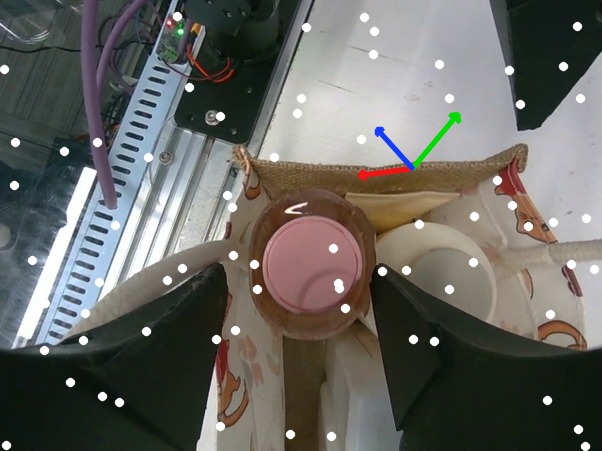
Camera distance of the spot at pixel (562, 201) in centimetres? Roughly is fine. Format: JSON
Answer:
{"result_cm": 31}
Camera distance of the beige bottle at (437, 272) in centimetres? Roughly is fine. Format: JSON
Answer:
{"result_cm": 16}
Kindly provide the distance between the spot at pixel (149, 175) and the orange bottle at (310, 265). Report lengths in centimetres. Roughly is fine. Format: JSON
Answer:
{"result_cm": 26}
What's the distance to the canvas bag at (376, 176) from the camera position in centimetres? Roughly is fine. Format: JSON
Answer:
{"result_cm": 17}
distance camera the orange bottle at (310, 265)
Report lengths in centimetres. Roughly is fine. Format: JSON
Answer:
{"result_cm": 11}
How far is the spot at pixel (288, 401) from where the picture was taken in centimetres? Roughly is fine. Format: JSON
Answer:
{"result_cm": 30}
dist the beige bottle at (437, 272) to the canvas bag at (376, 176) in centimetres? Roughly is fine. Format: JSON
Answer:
{"result_cm": 5}
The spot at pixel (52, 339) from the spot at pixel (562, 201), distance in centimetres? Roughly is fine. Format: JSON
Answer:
{"result_cm": 46}
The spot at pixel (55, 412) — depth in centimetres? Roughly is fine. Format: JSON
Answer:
{"result_cm": 5}
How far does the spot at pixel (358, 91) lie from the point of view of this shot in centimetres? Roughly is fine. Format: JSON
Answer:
{"result_cm": 33}
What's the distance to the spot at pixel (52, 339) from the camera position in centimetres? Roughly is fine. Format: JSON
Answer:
{"result_cm": 31}
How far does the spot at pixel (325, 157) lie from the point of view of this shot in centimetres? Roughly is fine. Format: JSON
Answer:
{"result_cm": 32}
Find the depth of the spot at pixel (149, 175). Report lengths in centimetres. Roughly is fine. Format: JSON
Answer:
{"result_cm": 33}
